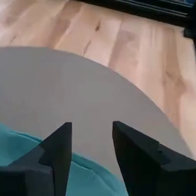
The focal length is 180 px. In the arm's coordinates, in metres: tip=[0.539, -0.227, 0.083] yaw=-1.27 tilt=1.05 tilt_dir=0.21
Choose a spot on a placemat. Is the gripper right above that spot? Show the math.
Placemat: pixel (61, 86)
Going straight down, the gripper lands at: (73, 170)
Error right in the picture ≈ -0.016 m
Error up in the picture ≈ 0.107 m
Picture right, in the arm's axes = (cos(yaw), sin(yaw)) = (cos(-1.27), sin(-1.27)) = (0.296, -0.955)
Picture up, in the arm's axes = (-sin(yaw), cos(yaw)) = (0.955, 0.296)
Move = error right * picture right + error up * picture up = -0.016 * (0.296, -0.955) + 0.107 * (0.955, 0.296) = (0.097, 0.047) m
Target = tip + move = (0.539, -0.227) + (0.097, 0.047) = (0.636, -0.180) m
Length of the move = sqrt(0.097^2 + 0.047^2) = 0.108 m
Lined up (within 0.02 m)? 0.108 >= 0.02, so no
